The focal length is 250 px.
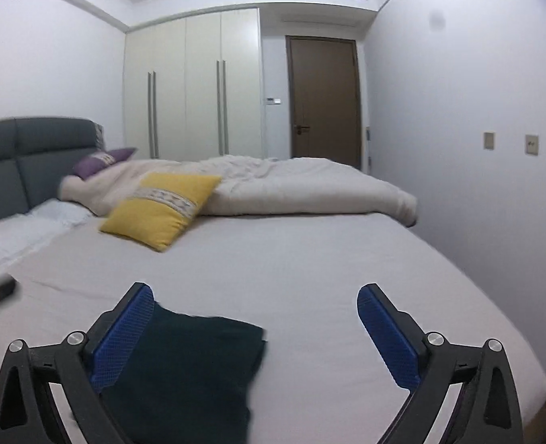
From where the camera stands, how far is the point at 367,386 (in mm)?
286

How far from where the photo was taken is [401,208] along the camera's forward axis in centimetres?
93.8

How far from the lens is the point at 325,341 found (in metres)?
0.392

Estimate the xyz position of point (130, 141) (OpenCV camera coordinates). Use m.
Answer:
(-1.612, -0.920, 2.410)

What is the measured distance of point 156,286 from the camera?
559mm

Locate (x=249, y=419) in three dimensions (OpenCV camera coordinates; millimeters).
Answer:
(-25, 257, 249)

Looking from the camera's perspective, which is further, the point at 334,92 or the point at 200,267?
the point at 334,92

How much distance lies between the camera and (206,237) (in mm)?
865

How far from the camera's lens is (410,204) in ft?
3.113

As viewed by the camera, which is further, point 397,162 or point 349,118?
point 349,118

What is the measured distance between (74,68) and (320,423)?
2.739 meters

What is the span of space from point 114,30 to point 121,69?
0.535 m

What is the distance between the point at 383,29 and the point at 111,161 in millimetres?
2690

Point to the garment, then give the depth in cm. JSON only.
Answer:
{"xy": [189, 379], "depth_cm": 28.0}

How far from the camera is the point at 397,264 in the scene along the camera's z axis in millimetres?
604

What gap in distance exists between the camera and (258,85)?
224.8cm

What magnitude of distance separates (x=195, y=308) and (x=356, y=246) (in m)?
0.498

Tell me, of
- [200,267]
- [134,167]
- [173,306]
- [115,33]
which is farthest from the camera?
[115,33]
